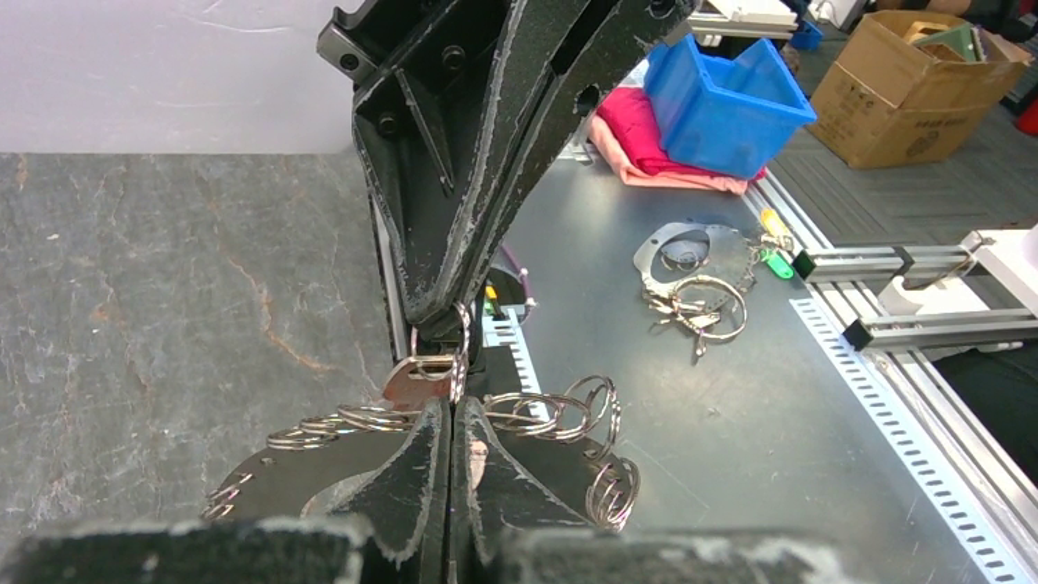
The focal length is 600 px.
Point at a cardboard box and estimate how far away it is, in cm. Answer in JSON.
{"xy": [901, 100], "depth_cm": 236.1}
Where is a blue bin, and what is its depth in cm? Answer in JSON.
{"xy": [730, 104], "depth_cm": 73.3}
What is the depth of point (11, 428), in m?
0.468
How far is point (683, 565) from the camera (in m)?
0.032
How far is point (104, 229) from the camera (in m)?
0.623
